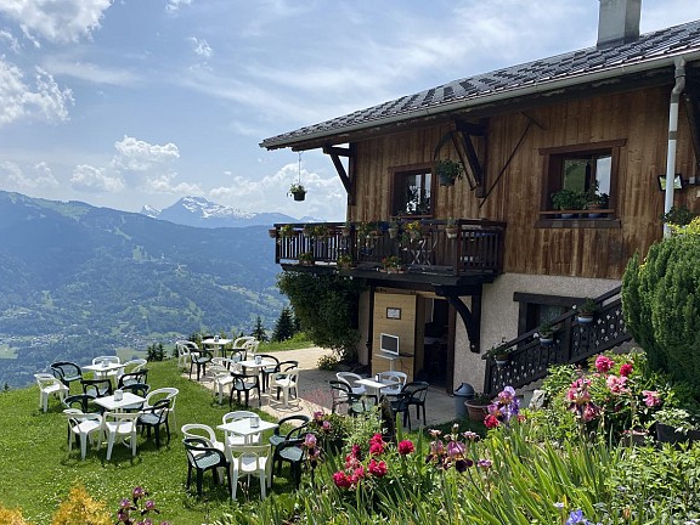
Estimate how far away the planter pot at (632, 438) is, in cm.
537.5
